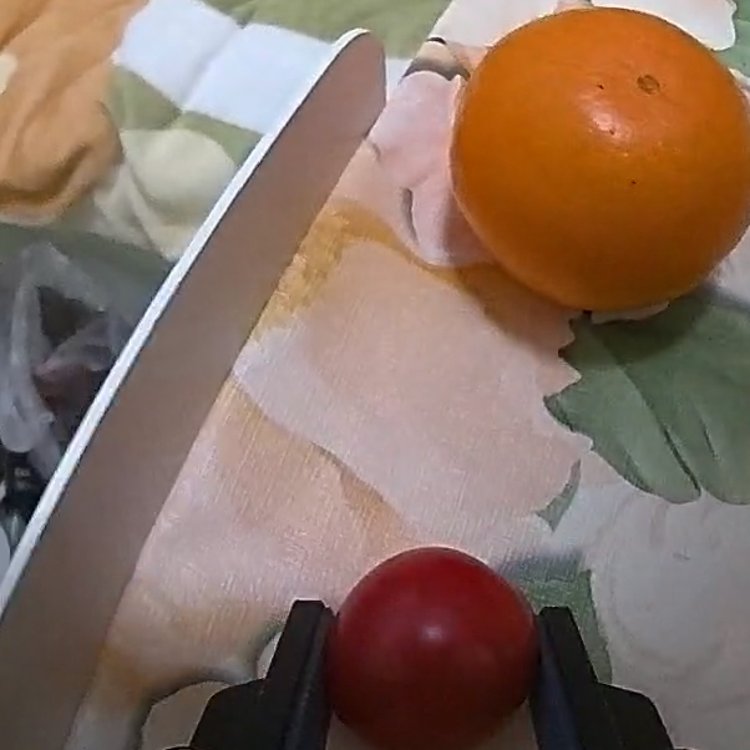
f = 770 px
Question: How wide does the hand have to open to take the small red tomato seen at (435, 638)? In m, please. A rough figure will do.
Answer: 0.03 m

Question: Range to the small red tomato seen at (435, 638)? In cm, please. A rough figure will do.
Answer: 10 cm

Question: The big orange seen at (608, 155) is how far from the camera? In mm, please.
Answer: 113 mm

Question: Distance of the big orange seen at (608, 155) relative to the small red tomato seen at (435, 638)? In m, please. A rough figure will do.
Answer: 0.08 m

